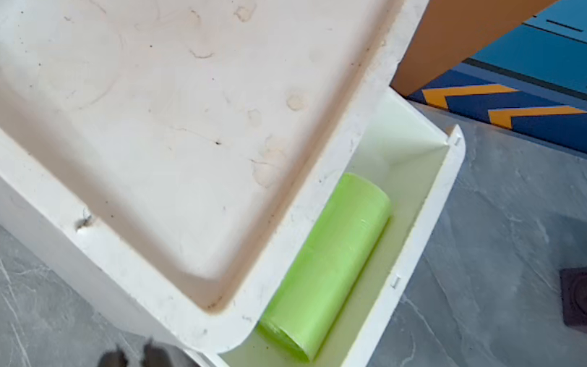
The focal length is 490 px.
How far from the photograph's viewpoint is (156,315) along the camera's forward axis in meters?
0.205

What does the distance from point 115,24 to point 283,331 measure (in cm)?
23.1

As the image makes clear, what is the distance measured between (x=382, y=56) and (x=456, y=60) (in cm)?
30.1

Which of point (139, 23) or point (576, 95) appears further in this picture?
point (576, 95)

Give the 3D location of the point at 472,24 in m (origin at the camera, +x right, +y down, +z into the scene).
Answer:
(0.159, -0.142, 0.508)

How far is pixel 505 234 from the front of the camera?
2.091 feet

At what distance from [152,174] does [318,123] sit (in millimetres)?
95

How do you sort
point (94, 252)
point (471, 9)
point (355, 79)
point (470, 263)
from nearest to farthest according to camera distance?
point (94, 252) < point (355, 79) < point (471, 9) < point (470, 263)

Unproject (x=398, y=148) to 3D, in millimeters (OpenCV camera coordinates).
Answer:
(83, -31, 462)

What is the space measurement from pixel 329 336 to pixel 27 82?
0.268 m

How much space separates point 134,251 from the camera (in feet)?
0.662

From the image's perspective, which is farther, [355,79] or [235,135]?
[355,79]

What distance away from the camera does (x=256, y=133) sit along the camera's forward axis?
25.9 cm

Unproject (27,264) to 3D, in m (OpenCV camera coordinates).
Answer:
(-0.237, 0.073, 0.407)

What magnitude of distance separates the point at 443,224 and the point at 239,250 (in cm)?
40.6

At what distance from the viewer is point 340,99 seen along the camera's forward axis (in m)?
0.286

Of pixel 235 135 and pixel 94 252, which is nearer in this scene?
pixel 94 252

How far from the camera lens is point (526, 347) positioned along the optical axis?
2.003 ft

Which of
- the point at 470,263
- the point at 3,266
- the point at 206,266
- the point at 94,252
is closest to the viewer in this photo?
the point at 94,252

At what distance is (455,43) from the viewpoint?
0.537 metres

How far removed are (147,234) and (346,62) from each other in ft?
0.487

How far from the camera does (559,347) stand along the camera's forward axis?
2.056 ft

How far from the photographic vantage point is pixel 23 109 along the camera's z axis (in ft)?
0.684
